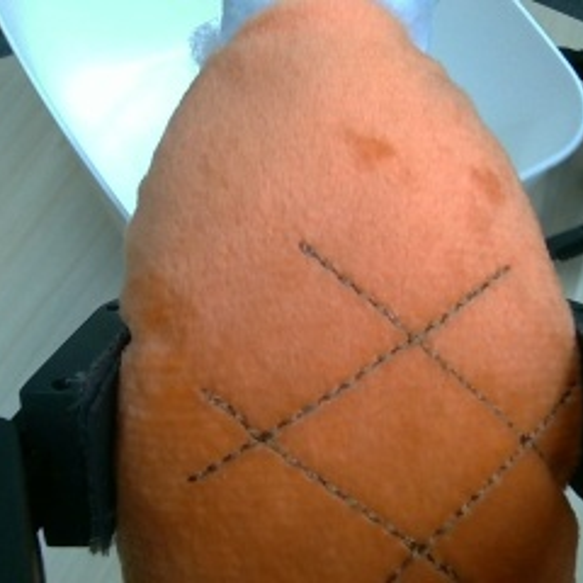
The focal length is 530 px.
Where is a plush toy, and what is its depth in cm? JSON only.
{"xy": [353, 399], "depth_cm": 6.6}
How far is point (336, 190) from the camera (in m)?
0.068
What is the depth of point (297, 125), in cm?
7.1
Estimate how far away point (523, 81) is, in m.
0.225
